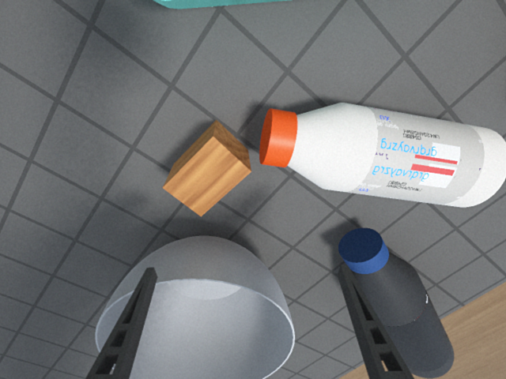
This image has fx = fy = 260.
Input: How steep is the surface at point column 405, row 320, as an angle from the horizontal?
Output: 1°.
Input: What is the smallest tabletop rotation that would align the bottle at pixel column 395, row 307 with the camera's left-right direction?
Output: 57°.
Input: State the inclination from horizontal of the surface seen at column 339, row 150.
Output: 28°.
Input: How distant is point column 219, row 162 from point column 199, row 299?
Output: 150 mm.
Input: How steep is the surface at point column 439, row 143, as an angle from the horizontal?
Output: 41°.
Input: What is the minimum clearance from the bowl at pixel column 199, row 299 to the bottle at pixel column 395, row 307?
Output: 48 mm.
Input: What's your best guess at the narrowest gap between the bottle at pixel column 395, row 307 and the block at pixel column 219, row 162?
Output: 94 mm.
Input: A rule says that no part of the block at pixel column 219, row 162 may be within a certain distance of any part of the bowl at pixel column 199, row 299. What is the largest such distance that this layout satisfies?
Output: 19 mm.
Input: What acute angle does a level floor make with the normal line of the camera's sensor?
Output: 60°.
